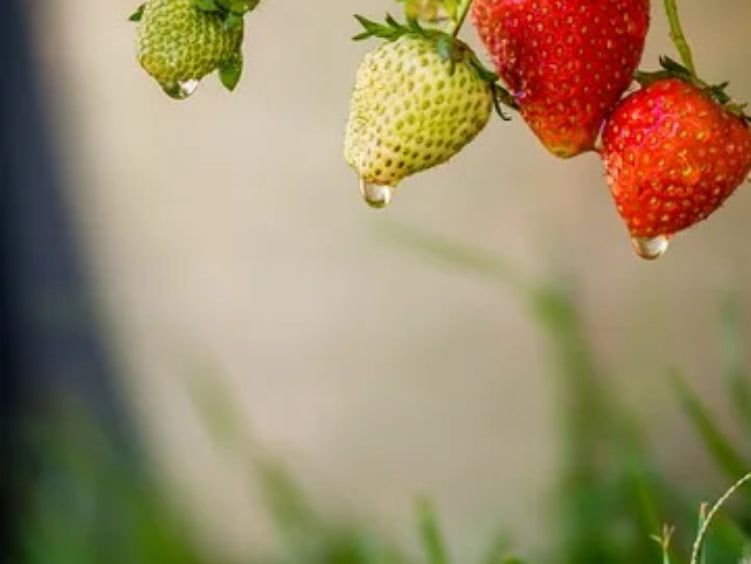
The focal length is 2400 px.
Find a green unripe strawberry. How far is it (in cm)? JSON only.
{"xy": [412, 109], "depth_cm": 35.8}
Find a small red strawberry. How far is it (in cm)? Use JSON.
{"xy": [564, 28], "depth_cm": 36.5}
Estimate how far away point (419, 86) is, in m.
0.359
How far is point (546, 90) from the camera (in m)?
0.369
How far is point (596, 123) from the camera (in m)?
0.373
